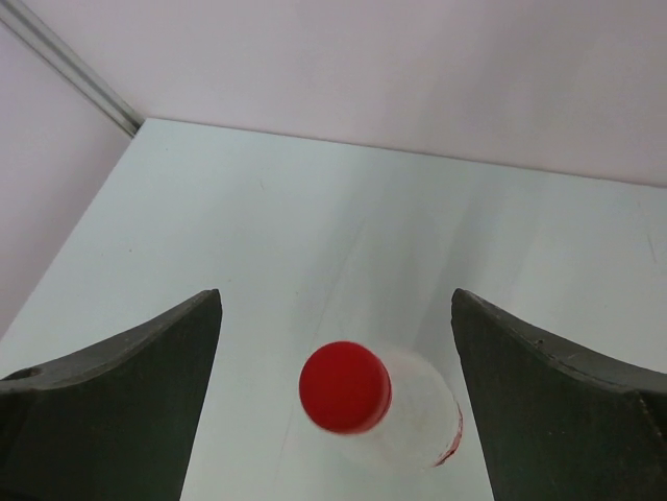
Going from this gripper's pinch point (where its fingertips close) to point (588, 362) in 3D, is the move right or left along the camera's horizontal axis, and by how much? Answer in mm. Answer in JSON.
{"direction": "right", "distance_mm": 52}

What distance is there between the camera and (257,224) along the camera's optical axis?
482mm

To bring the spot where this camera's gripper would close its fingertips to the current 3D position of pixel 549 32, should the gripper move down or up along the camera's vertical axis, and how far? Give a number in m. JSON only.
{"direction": "up", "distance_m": 0.166}

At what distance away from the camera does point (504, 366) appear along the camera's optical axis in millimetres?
101

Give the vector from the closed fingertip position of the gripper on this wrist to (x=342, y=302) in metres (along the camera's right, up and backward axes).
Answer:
(0.005, -0.032, -0.256)

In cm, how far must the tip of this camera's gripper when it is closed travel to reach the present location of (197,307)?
4.8

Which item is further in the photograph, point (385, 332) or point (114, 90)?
point (114, 90)

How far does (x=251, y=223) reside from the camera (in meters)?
0.49

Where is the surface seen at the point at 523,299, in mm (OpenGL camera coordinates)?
(161, -40, -352)

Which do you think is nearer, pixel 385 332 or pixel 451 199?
pixel 385 332

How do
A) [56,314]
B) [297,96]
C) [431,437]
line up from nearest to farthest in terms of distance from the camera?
[431,437], [297,96], [56,314]

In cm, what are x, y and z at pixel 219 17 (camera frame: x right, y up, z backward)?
(-11.4, 22.5, -38.6)

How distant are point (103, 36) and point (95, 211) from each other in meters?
0.24

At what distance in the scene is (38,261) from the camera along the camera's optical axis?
0.61 meters

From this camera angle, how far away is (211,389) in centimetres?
41.1

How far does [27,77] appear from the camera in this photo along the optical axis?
0.55 m

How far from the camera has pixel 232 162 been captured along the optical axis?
0.54m

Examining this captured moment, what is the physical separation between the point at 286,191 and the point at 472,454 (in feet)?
1.10

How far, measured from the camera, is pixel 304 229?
459 millimetres

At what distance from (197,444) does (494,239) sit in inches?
13.60

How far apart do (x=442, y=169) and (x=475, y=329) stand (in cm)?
33.7

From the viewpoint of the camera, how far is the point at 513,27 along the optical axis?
28.1 centimetres

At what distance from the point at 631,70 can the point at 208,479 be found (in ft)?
1.55

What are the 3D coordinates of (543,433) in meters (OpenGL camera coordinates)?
(0.042, -0.037, -0.082)

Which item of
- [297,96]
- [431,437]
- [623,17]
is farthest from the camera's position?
[297,96]

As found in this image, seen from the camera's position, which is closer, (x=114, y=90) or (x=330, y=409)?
(x=330, y=409)

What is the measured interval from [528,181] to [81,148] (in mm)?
637
